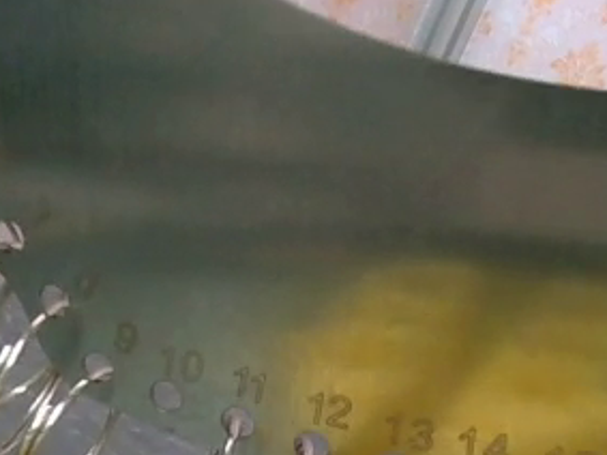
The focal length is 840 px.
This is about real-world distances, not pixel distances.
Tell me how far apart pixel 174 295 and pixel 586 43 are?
67.9 cm

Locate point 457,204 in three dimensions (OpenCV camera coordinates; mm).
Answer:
(16, -2, 87)

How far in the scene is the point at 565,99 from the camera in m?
0.083

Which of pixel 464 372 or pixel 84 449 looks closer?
pixel 464 372

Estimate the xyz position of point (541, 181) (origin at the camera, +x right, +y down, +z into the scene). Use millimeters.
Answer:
(24, -5, 85)

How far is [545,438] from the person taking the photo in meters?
0.090

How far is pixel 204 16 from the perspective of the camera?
91mm

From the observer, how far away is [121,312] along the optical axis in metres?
0.101

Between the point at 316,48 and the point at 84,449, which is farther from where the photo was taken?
the point at 84,449

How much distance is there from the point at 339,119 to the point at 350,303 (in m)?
0.020

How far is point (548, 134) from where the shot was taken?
84 mm

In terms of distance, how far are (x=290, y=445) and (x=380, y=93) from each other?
42 mm

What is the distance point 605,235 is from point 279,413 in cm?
4.2

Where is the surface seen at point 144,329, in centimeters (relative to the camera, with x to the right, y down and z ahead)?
(-1.9, 1.2, 10.1)

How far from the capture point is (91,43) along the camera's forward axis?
95 millimetres

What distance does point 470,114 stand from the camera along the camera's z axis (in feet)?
0.281

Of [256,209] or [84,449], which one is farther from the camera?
[84,449]

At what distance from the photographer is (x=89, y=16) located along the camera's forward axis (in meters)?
0.095

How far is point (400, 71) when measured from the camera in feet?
0.286
